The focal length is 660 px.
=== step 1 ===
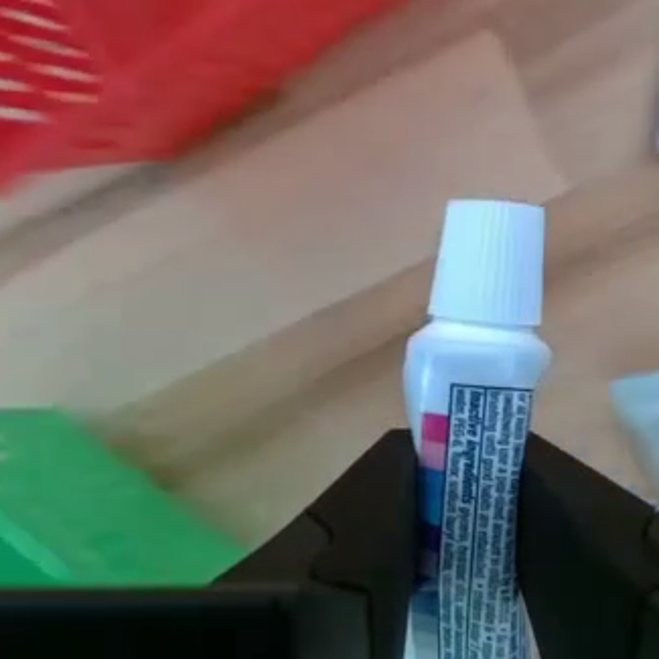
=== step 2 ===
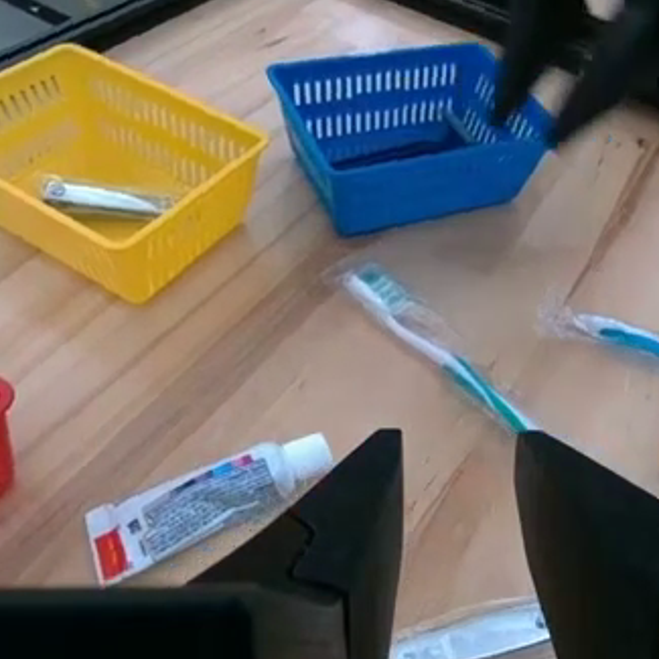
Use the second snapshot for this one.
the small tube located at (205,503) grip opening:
0.027 meters
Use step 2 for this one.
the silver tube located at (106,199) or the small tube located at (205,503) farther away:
the silver tube
